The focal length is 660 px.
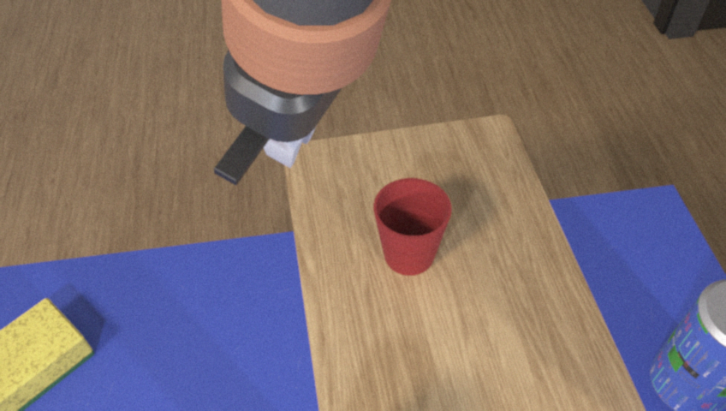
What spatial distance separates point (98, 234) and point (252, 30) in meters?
1.350

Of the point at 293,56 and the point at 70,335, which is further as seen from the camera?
the point at 70,335

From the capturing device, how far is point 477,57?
184.9cm

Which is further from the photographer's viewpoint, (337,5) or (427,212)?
(427,212)

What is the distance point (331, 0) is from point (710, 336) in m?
0.405

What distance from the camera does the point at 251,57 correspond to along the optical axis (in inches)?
10.60

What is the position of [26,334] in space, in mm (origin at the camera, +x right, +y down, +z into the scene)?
(-298, 114, 589)

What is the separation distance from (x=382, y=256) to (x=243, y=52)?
428mm

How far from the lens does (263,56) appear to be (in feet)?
0.863

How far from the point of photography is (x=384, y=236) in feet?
2.023

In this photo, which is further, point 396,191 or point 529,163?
point 529,163

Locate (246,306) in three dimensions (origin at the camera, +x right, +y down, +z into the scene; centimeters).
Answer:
(-11.2, 9.7, 64.3)

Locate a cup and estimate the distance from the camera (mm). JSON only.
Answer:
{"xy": [411, 218], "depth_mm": 674}

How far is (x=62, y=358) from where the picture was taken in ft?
1.908

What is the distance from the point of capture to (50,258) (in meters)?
1.441

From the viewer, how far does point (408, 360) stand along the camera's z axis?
60.4cm

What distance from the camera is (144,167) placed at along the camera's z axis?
5.268 ft

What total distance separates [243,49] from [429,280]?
1.407ft
